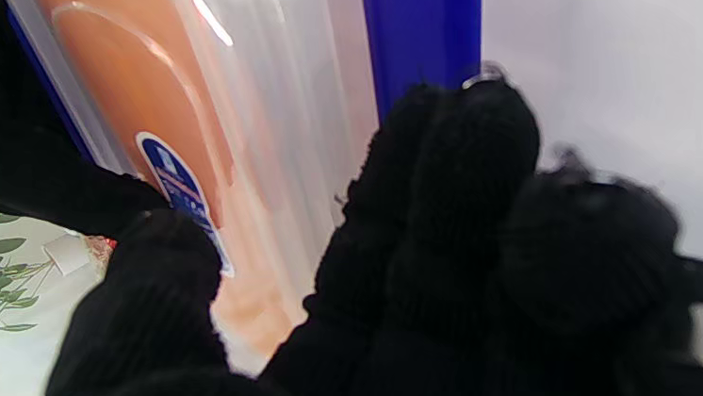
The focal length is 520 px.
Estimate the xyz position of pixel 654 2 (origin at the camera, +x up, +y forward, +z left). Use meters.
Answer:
(0.046, 0.116, -0.071)

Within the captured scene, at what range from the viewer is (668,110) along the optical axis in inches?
4.87

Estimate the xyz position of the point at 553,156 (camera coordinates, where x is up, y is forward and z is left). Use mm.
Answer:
(13, 153, -62)

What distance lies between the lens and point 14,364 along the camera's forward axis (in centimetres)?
67.2

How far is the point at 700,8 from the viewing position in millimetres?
110

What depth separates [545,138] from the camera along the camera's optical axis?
0.152 meters

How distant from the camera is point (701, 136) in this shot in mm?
121

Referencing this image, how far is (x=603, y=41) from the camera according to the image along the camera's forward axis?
0.128 m

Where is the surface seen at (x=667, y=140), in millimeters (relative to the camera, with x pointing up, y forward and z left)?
(15, 127, -82)

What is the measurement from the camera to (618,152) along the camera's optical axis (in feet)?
0.452

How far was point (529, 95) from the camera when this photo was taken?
0.150m

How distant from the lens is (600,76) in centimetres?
13.2
